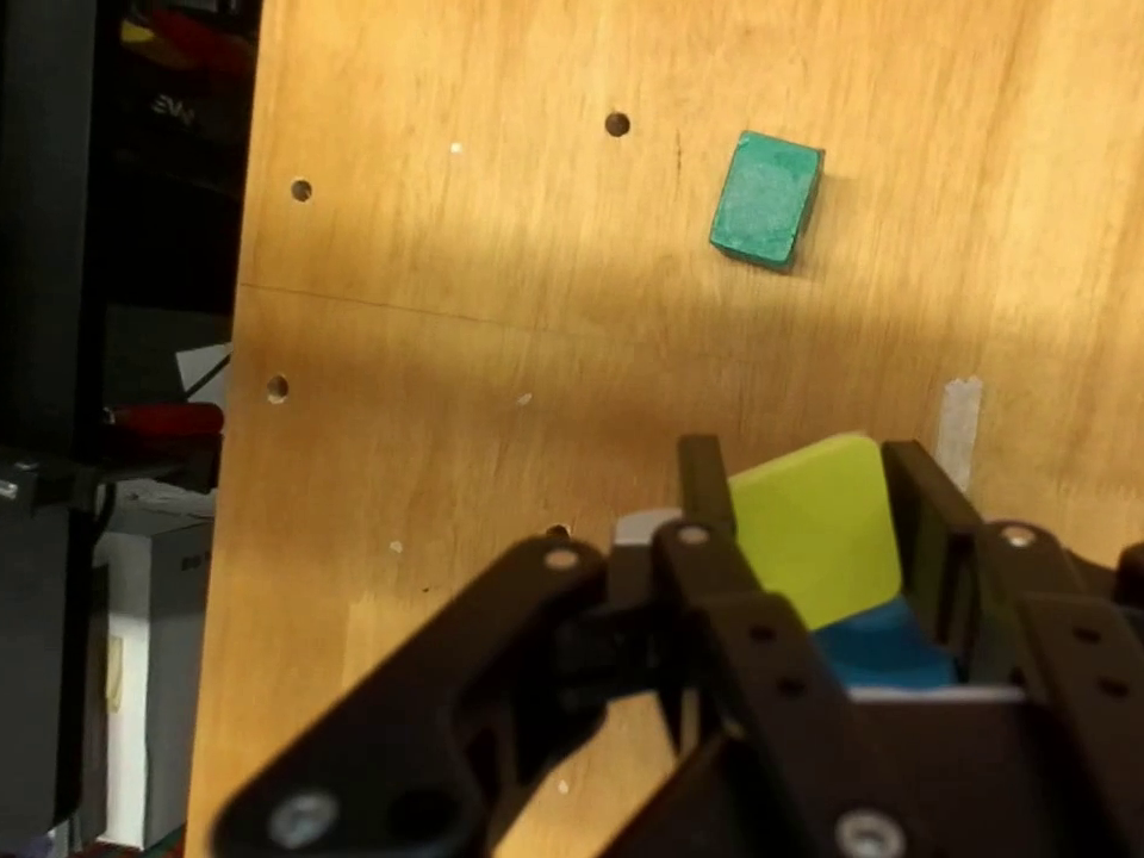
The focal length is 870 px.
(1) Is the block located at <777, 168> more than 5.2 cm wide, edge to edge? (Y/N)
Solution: N
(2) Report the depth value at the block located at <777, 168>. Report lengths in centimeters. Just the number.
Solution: 27.8
